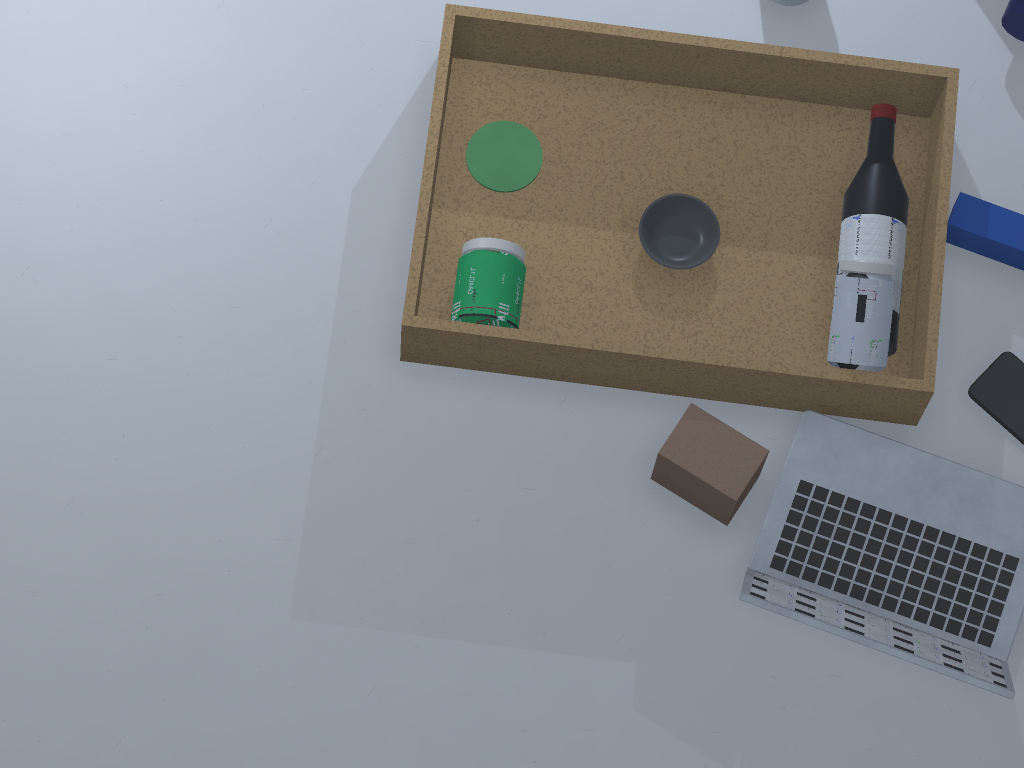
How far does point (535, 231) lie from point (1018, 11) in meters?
0.627

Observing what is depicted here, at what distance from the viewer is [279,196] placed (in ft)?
12.302

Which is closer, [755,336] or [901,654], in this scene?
[901,654]

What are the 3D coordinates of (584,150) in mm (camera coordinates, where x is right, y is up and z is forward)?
(86, 276, 3783)

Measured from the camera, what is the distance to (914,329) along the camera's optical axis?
12.205ft

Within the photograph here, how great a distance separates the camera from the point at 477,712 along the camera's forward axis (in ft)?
11.675

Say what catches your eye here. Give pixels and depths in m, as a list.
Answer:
- coaster (504, 156): 3.772 m
- laptop (894, 552): 3.628 m

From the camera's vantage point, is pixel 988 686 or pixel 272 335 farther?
pixel 272 335

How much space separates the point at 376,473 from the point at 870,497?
1.848 feet

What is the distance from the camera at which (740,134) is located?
379.9 cm

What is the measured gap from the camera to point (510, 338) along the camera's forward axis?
11.736ft

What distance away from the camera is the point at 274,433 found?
3.654m

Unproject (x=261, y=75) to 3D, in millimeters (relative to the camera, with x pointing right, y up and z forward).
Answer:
(-297, 366, 3799)

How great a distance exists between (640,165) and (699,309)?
19.2cm

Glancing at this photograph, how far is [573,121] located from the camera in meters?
3.795

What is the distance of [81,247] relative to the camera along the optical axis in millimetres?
3717

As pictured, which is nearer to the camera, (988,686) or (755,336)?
(988,686)

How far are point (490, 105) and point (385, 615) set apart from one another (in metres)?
0.635
